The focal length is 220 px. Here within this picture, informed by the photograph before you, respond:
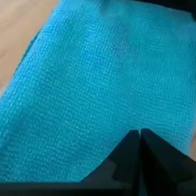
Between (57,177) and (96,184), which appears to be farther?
(57,177)

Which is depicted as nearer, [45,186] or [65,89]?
[45,186]

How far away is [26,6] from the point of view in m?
0.143

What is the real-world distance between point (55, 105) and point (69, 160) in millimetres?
29

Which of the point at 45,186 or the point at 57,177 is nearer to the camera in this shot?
the point at 45,186

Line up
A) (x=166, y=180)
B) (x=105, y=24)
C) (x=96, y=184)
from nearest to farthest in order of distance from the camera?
(x=96, y=184)
(x=166, y=180)
(x=105, y=24)

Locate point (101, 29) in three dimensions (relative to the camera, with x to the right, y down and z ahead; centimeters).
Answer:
(0.2, -4.1, 13.2)

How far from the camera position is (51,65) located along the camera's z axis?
122mm

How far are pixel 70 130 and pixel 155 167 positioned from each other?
0.174 ft

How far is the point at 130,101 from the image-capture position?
0.396 ft

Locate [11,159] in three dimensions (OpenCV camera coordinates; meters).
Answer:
(-0.041, 0.029, 0.108)

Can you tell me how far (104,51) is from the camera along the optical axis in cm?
12.8

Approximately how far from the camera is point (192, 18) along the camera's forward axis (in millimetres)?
138

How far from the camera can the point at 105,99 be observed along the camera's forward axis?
0.120 meters

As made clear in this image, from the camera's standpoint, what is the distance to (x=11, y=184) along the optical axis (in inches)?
1.45

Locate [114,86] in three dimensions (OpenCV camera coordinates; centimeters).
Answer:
(0.9, -0.7, 12.3)

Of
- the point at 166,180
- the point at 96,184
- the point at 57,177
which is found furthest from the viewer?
the point at 57,177

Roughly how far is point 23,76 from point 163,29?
0.287ft

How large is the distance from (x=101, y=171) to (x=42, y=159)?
55 mm

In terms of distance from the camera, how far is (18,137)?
0.364 ft

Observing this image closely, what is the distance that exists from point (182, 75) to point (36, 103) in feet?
0.276

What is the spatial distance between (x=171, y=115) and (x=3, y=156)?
0.088 m

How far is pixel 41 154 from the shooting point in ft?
0.362
